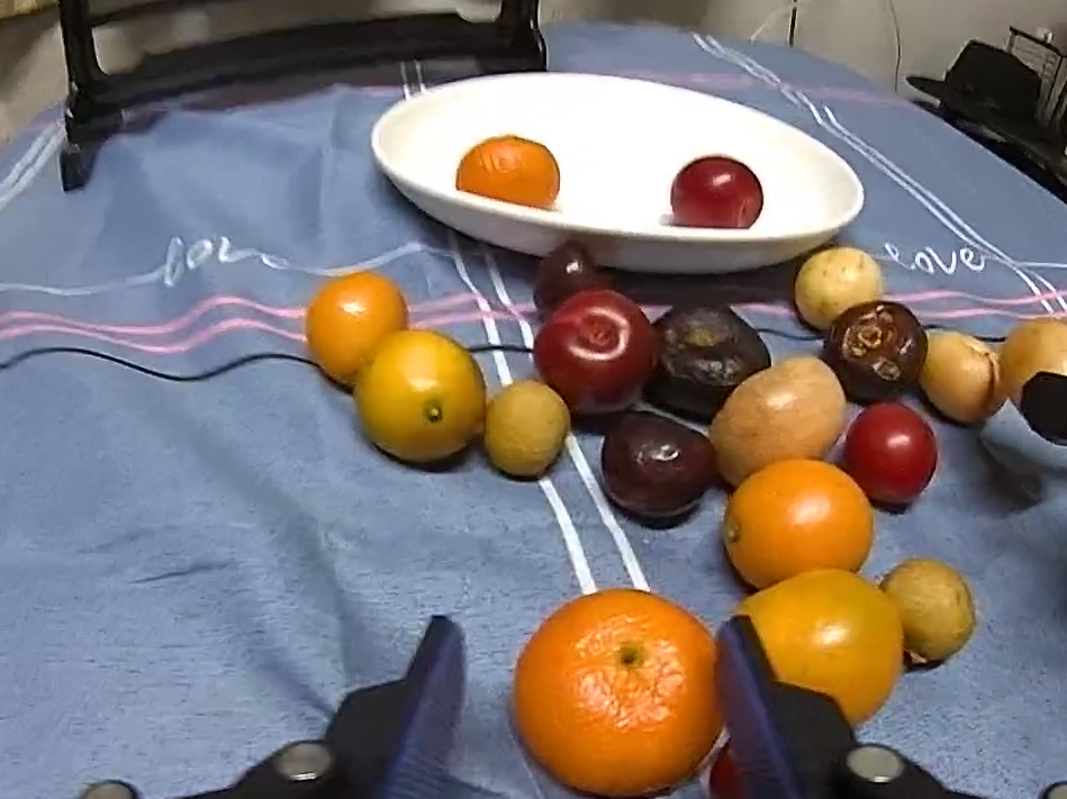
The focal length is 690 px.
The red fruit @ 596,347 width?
approximately 37 mm
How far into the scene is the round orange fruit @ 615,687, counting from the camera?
approximately 125 mm
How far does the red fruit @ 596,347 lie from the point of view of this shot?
approximately 203 mm
